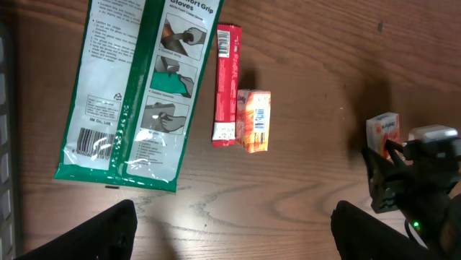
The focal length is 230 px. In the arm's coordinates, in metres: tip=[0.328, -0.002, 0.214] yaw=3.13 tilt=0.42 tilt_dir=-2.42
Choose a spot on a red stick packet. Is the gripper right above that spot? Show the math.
Red stick packet: at (229, 31)
Where the gripper would land: (178, 128)
Error right in the picture ≈ 0.066 m
Error up in the picture ≈ 0.121 m
Picture right, in the arm's axes = (cos(yaw), sin(yaw)) = (cos(3.13), sin(3.13)) = (-1.000, 0.012)
Picture up, in the arm's axes = (-sin(yaw), cos(yaw)) = (-0.012, -1.000)
Move = error right * picture right + error up * picture up = 0.066 * (-1.000, 0.012) + 0.121 * (-0.012, -1.000) = (-0.067, -0.120) m
New position = tip + move = (0.328, -0.002) + (-0.067, -0.120) = (0.261, -0.122) m
Length of the move = sqrt((-0.067)^2 + (-0.120)^2) = 0.137 m
Lined up (within 0.02 m)? 0.137 >= 0.02, so no
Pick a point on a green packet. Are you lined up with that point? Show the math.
Green packet: at (146, 45)
Where the gripper would land: (178, 128)
Error right in the picture ≈ -0.033 m
Error up in the picture ≈ 0.096 m
Picture right, in the arm's axes = (cos(yaw), sin(yaw)) = (cos(3.13), sin(3.13)) = (-1.000, 0.012)
Picture up, in the arm's axes = (-sin(yaw), cos(yaw)) = (-0.012, -1.000)
Move = error right * picture right + error up * picture up = -0.033 * (-1.000, 0.012) + 0.096 * (-0.012, -1.000) = (0.032, -0.096) m
New position = tip + move = (0.328, -0.002) + (0.032, -0.096) = (0.360, -0.098) m
Length of the move = sqrt(0.032^2 + (-0.096)^2) = 0.101 m
Lined up (within 0.02 m)? 0.101 >= 0.02, so no
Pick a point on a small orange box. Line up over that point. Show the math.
Small orange box: at (253, 100)
Where the gripper would land: (178, 128)
Error right in the picture ≈ 0.084 m
Error up in the picture ≈ 0.037 m
Picture right, in the arm's axes = (cos(yaw), sin(yaw)) = (cos(3.13), sin(3.13)) = (-1.000, 0.012)
Picture up, in the arm's axes = (-sin(yaw), cos(yaw)) = (-0.012, -1.000)
Move = error right * picture right + error up * picture up = 0.084 * (-1.000, 0.012) + 0.037 * (-0.012, -1.000) = (-0.084, -0.036) m
New position = tip + move = (0.328, -0.002) + (-0.084, -0.036) = (0.244, -0.038) m
Length of the move = sqrt((-0.084)^2 + (-0.036)^2) = 0.091 m
Lined up already (within 0.02 m)? 0.091 >= 0.02, so no
